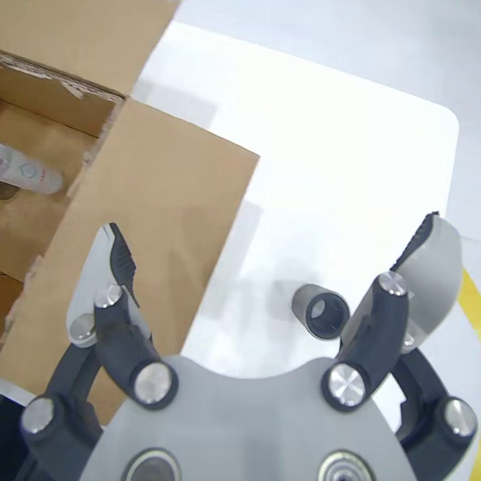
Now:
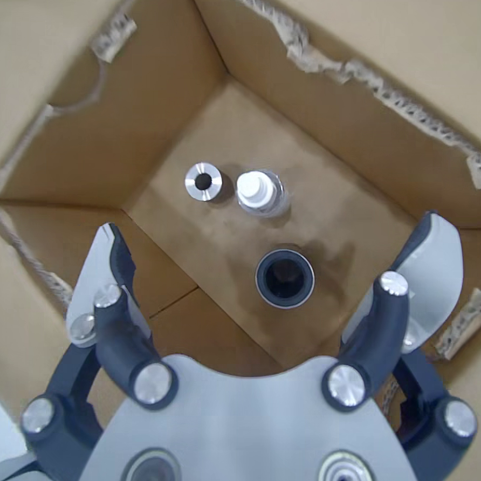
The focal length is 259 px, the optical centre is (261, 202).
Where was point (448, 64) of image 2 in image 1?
[37, 38]
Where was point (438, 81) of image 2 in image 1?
[32, 47]
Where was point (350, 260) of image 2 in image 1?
hidden
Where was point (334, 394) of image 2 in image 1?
on the gripper
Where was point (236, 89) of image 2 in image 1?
[10, 110]
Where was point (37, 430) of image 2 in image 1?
on the gripper
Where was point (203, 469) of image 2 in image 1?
on the gripper
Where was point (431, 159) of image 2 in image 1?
[70, 96]
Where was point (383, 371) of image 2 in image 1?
on the gripper
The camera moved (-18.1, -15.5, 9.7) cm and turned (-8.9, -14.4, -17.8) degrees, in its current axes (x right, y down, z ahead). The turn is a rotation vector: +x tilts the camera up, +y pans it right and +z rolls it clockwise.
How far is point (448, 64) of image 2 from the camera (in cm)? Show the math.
Same point in image 1: (37, 38)
Lens distortion: too large to triangulate
Estimated depth ~ 12.5 cm
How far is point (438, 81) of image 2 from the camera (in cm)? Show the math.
Same point in image 1: (32, 47)
Lens distortion: too large to triangulate
Estimated depth ~ 12.6 cm
